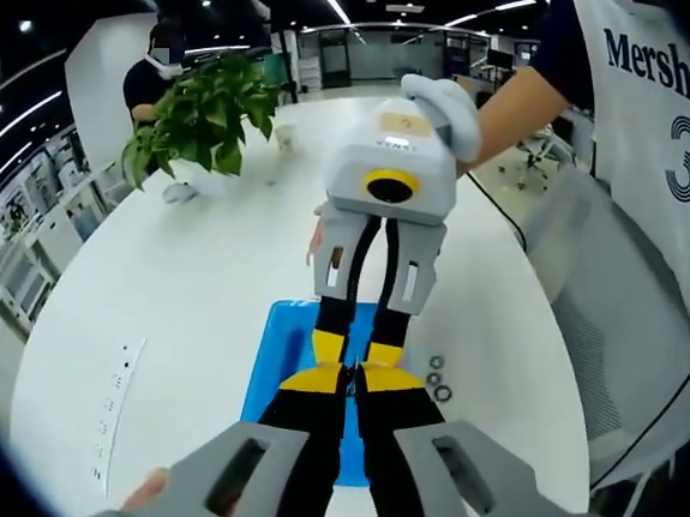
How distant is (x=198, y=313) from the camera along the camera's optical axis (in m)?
0.311

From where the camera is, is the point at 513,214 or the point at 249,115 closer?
the point at 249,115

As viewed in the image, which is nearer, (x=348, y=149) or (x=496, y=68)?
(x=348, y=149)

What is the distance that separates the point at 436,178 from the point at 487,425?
0.772 feet

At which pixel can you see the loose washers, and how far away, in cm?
[438,377], 22.8 cm

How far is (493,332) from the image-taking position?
9.94 inches

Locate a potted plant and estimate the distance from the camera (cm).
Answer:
(201, 116), 34.9 cm

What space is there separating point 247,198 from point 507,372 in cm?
56.6

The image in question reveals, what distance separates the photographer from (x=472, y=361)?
9.18 inches

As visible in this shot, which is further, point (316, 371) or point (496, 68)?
point (496, 68)

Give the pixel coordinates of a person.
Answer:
(159,74)

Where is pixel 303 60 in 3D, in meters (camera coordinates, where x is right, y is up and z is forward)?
(-1.061, 4.860, 4.763)

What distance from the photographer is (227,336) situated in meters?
0.284

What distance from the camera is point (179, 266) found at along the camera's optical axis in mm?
385

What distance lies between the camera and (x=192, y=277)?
36.2cm

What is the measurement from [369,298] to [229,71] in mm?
536

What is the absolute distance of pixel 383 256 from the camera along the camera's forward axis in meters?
0.363

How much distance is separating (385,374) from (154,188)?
97.0cm

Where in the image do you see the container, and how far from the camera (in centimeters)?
(274, 358), 23.2 centimeters

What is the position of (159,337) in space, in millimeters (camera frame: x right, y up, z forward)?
(-269, -117, 280)

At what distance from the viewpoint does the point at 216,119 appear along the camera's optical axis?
1.146ft
